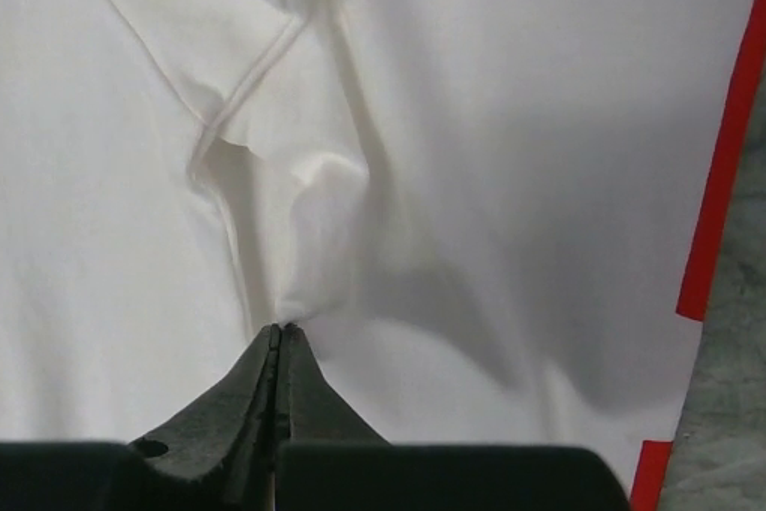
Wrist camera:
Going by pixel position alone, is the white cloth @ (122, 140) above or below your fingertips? above
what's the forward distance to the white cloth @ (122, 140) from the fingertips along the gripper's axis 4.5 cm
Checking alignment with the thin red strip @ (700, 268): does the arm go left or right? right
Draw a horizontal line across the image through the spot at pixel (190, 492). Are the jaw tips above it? yes
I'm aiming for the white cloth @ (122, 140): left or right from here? left
